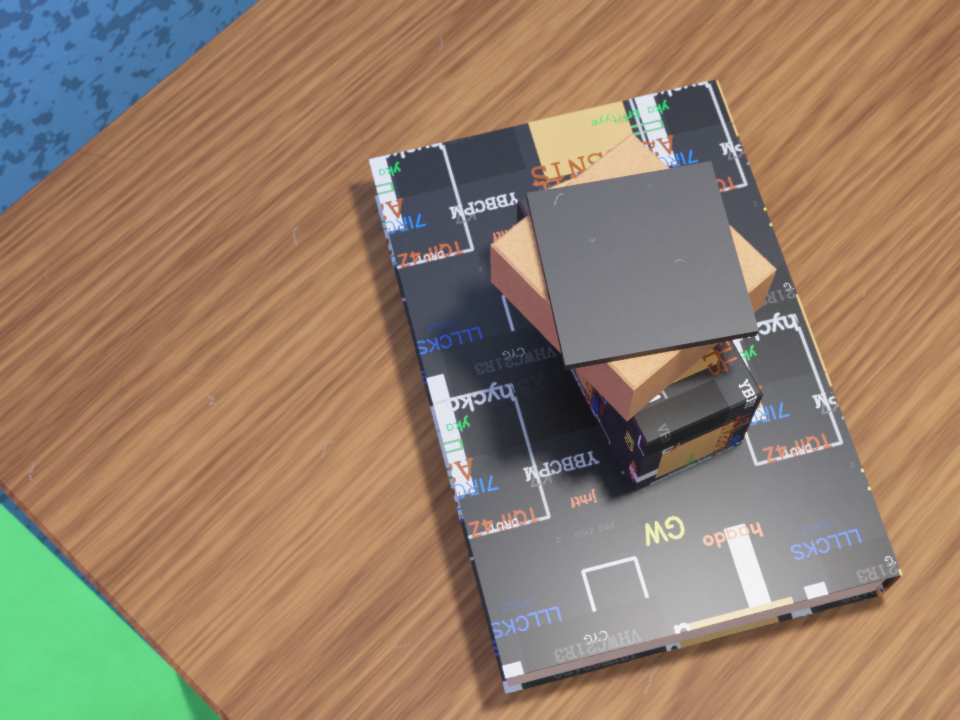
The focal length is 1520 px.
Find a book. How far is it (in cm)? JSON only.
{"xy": [549, 454], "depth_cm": 50.8}
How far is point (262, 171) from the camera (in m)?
0.584
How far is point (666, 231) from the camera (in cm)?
45.1
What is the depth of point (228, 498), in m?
0.534
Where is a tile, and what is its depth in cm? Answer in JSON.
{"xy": [640, 265], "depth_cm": 44.7}
